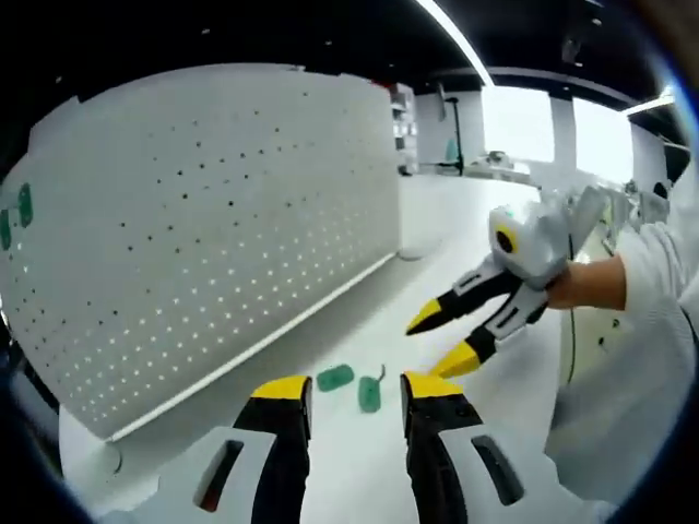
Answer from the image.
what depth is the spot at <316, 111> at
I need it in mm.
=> 273 mm.
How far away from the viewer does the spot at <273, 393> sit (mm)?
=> 80 mm.
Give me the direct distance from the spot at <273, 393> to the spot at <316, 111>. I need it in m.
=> 0.33 m.
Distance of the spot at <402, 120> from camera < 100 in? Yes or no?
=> No.
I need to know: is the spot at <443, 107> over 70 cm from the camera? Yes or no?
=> Yes.
